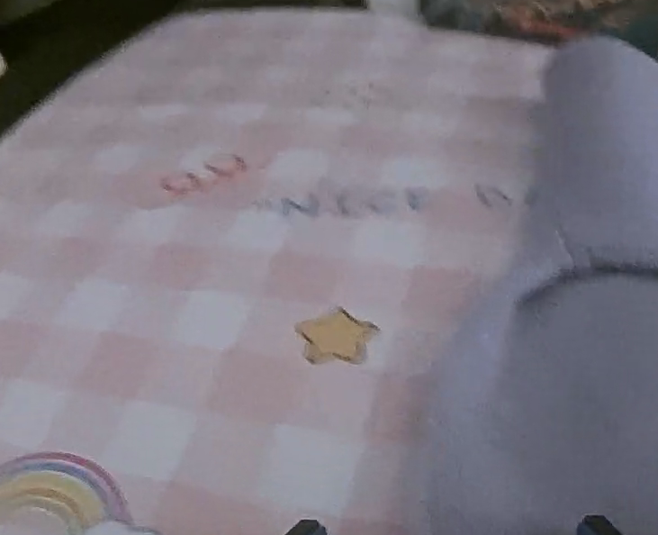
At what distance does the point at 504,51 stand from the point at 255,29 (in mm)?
181

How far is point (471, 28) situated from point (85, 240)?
29.2cm

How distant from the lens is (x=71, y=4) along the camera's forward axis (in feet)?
1.45

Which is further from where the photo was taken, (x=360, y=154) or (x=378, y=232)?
(x=360, y=154)

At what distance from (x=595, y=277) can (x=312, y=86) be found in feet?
0.72

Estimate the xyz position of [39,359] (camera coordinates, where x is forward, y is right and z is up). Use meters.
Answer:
(0.227, -0.106, -0.029)

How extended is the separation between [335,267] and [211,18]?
0.34m

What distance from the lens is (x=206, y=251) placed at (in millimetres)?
264

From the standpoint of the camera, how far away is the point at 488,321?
0.681 feet

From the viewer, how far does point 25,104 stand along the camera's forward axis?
400 millimetres

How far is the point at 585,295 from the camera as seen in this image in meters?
0.21

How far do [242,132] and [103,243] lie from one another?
99 millimetres

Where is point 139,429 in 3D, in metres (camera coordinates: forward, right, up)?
(0.198, -0.060, -0.048)

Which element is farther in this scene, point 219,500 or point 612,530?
point 219,500

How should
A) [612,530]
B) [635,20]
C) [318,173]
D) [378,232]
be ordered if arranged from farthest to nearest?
[635,20]
[318,173]
[378,232]
[612,530]

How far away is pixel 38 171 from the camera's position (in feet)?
1.11

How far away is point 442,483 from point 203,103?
0.28 m

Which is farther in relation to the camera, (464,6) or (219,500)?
(464,6)

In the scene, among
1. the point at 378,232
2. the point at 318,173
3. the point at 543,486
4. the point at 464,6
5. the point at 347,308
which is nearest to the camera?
the point at 543,486

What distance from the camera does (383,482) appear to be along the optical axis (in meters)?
0.17

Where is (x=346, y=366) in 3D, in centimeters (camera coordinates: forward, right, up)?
(21.0, 0.5, -3.1)

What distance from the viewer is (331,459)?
7.20 inches

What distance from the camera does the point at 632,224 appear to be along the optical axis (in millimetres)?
231
